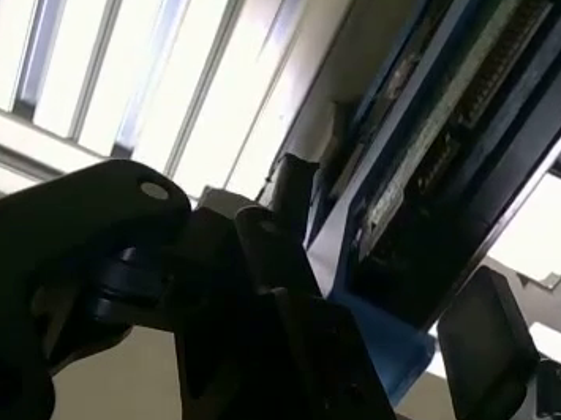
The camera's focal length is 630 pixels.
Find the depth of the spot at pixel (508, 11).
I'd estimate 3.7 inches.
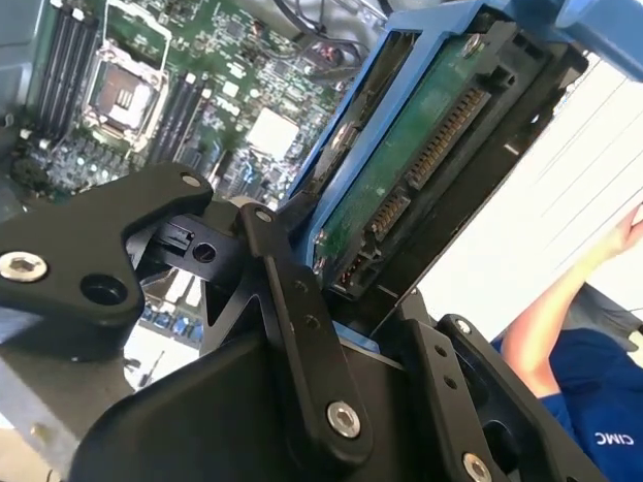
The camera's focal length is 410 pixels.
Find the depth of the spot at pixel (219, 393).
I'd estimate 2.7 inches.
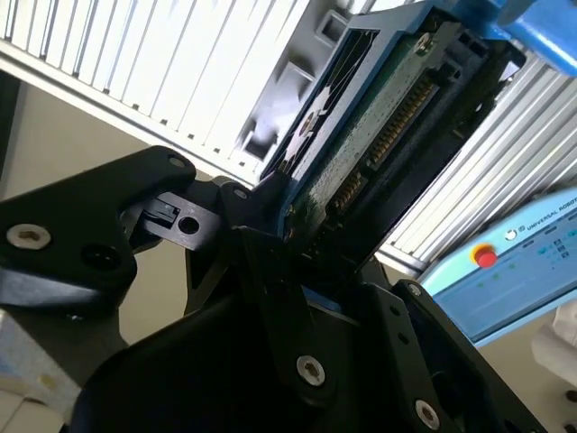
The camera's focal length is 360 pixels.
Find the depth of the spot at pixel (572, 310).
I'd estimate 35.1 inches.
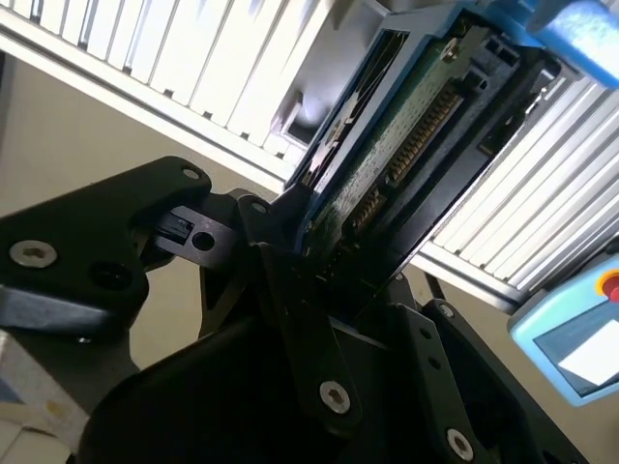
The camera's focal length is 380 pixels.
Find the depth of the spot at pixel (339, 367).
I'd estimate 2.9 inches.
